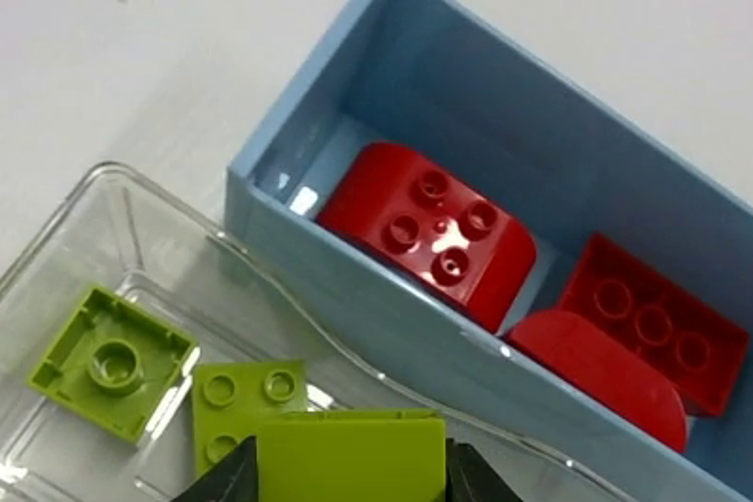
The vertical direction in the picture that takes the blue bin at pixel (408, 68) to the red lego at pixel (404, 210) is down.
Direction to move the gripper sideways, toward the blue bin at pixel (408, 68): right.
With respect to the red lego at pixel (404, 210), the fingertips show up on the left side of the frame.
